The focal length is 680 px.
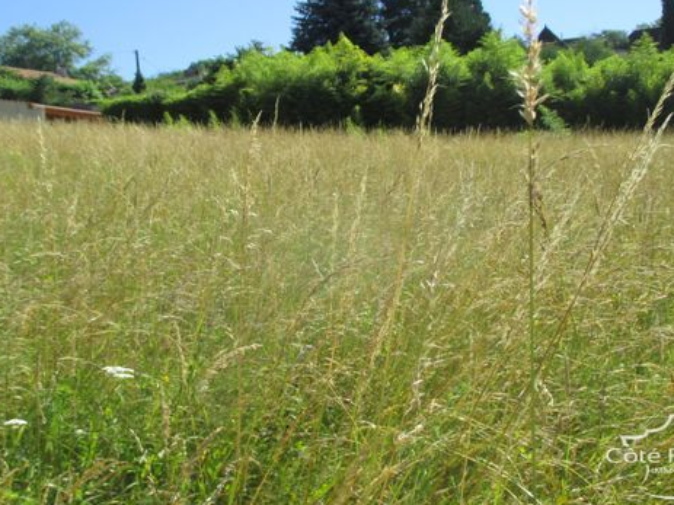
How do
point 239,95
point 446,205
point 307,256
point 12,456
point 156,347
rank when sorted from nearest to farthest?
point 12,456
point 156,347
point 307,256
point 446,205
point 239,95

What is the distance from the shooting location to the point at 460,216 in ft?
5.53

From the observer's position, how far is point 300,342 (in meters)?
1.75

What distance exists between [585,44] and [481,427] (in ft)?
74.3

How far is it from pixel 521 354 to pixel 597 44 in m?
21.6

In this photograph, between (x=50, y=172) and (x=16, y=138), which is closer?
(x=50, y=172)

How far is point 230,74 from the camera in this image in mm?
15818

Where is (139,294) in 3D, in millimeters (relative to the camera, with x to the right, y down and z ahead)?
(-613, 131, 2055)

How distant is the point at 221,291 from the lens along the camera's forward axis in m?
2.09

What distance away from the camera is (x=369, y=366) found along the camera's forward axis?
1.38 meters

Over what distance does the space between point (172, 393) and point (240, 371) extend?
1.11ft

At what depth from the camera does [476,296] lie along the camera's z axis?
1785mm

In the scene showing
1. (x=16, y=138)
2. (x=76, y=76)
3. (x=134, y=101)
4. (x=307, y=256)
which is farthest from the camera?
(x=76, y=76)

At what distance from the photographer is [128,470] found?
1.39 metres

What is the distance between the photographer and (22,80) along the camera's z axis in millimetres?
34416

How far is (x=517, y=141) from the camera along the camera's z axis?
24.2 ft

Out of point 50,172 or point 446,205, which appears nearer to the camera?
point 446,205

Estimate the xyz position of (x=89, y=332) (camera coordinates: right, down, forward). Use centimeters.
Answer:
(-66, 21, 175)

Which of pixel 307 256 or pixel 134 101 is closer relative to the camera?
pixel 307 256

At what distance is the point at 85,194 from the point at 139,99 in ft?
56.2

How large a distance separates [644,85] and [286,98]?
6.79 metres

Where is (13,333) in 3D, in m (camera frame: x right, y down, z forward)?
(-0.86, 0.22, 1.74)

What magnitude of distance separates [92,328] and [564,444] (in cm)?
121
